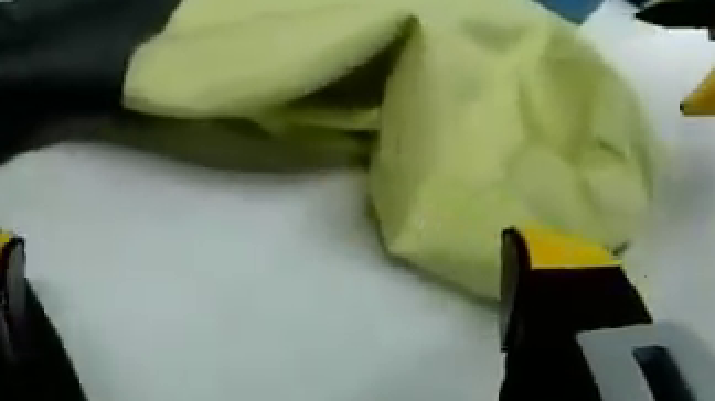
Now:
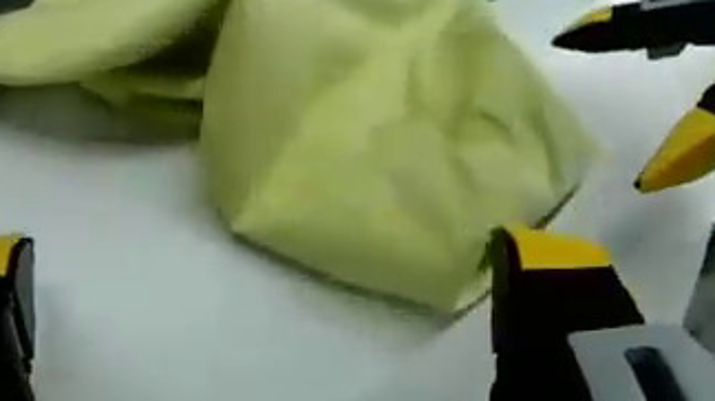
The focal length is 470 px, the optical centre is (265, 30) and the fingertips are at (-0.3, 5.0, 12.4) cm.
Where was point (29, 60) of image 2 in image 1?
[191, 90]
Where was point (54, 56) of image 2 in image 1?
[225, 89]
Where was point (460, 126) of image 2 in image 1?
[578, 153]
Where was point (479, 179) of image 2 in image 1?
[602, 204]
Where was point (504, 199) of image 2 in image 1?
[621, 219]
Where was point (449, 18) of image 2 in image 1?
[545, 44]
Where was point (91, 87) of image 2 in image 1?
[257, 118]
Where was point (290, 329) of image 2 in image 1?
[444, 347]
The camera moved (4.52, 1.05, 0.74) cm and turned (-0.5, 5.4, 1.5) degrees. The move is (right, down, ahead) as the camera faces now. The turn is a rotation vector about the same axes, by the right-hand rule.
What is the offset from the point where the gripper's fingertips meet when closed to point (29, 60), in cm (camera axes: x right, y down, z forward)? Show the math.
In image 1: (191, 90)
Lens distortion: too large to triangulate
Depth ≈ 15.1 cm
Right of the camera ≈ -8.3 cm
Down from the camera ≈ 1.1 cm
Offset = (right, down, depth) - fingertips = (-8.3, 1.1, 15.1) - (-0.3, 5.0, 12.4) = (-8.0, -3.9, 2.7) cm
Between the fingers? no
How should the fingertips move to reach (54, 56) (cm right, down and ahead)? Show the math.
In image 1: (225, 89)
Lens distortion: too large to triangulate
Depth ≈ 15.3 cm
Right of the camera ≈ -7.4 cm
Down from the camera ≈ 0.9 cm
Offset = (right, down, depth) - fingertips = (-7.4, 0.9, 15.3) - (-0.3, 5.0, 12.4) = (-7.1, -4.1, 2.9) cm
Between the fingers? no
